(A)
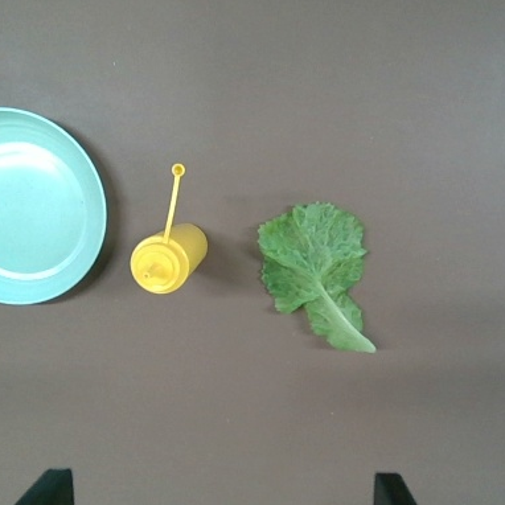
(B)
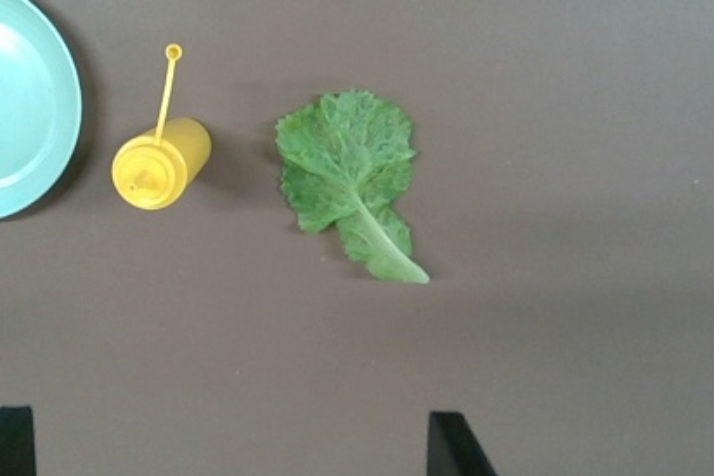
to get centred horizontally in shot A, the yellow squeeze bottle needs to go right.
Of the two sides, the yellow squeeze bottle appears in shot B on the left.
